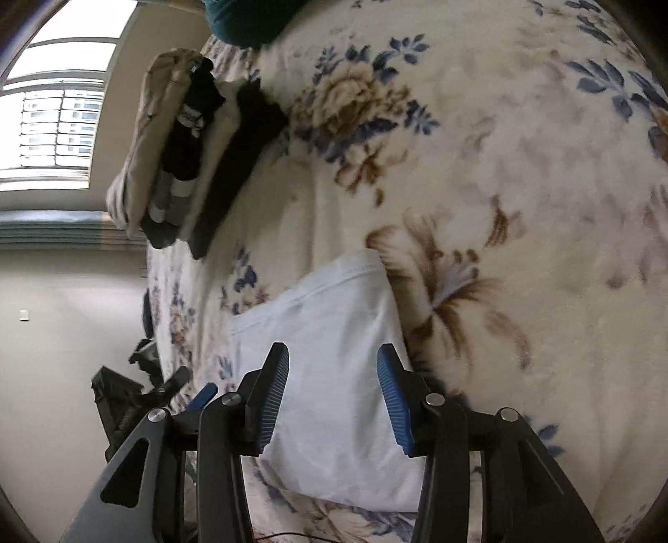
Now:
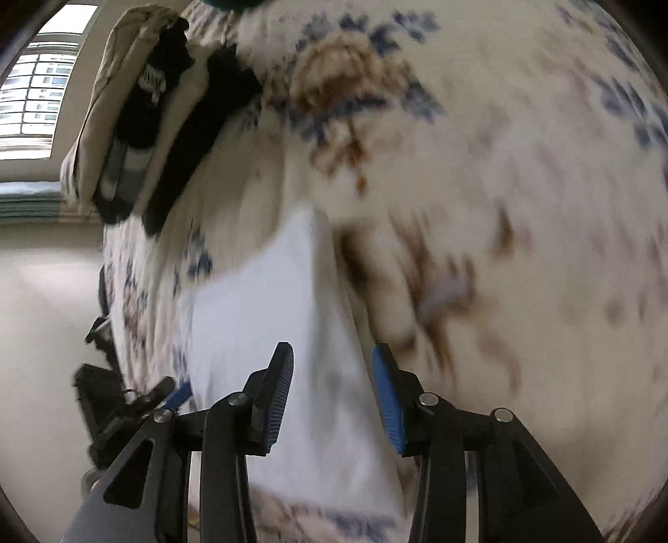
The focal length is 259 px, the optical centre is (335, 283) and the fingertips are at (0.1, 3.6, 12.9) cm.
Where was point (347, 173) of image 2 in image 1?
[367, 188]
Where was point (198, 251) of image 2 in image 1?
[243, 268]
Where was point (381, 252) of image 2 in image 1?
[399, 251]
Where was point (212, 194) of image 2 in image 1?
[254, 217]
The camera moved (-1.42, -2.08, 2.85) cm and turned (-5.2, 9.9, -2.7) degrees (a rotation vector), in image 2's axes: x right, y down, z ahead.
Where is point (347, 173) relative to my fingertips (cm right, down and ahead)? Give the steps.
Match in image 1: (367, 188)
Lens distortion: small
Corrected for the turn = (367, 188) rotated by (5.2, -9.9, 2.7) degrees = (328, 162)
Parallax in x = 328 - 347 = -19 px
Pixels from centre = 328 - 335 = -7 px
Depth = (focal length * move right - pixels from centre * move ahead) / parallax = (259 * (-1.42) - (-7) * 2.85) / (-19) = (-367.78 - (-19.95)) / (-19) = -347.83 / (-19) = 18.3 cm
Right of the camera ≈ 0.9 cm
Down from the camera ≈ -8.3 cm
Offset = (right, down, depth) - fingertips = (0.9, -8.3, 18.3) - (0.1, 3.6, 12.9) = (0.8, -11.9, 5.4) cm
Would closing now pinch that exact spot? no
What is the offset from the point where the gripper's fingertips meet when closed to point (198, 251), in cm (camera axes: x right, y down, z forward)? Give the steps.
Match in image 1: (243, 268)
Lens distortion: too large to triangulate
Depth by eye ≈ 28.7 cm
Right of the camera ≈ -17.0 cm
Down from the camera ≈ -4.0 cm
Offset = (right, down, depth) - fingertips = (-17.0, -4.0, 28.7) - (0.1, 3.6, 12.9) = (-17.1, -7.6, 15.8) cm
Would closing now pinch that exact spot? no
